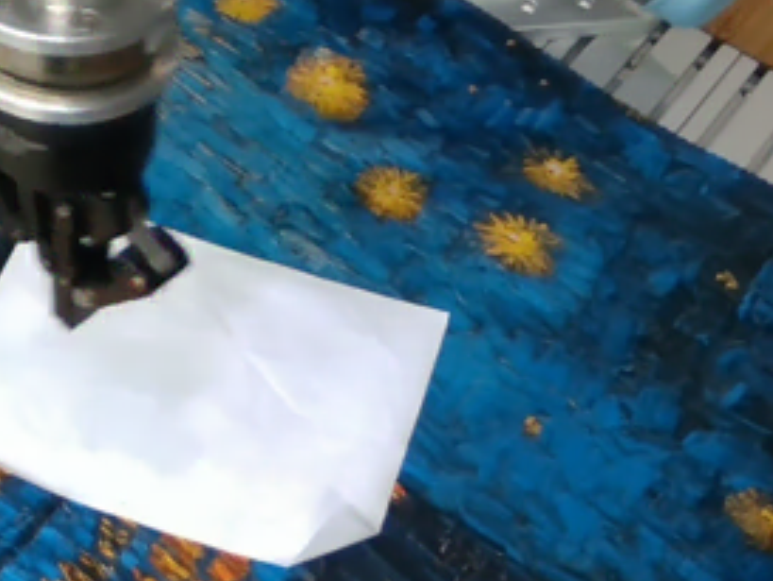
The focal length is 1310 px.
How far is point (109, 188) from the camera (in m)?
0.535
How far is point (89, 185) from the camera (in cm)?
52.8
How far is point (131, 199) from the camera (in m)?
0.555
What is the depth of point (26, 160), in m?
0.516
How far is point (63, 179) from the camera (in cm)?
52.2
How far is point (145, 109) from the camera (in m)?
0.521
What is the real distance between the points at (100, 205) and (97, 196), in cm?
0.4
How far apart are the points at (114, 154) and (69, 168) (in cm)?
1.9
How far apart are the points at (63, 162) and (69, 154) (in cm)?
0.5
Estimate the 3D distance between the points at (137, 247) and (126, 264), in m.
0.014
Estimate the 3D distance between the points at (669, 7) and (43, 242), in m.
0.516
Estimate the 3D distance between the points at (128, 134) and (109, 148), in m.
0.010
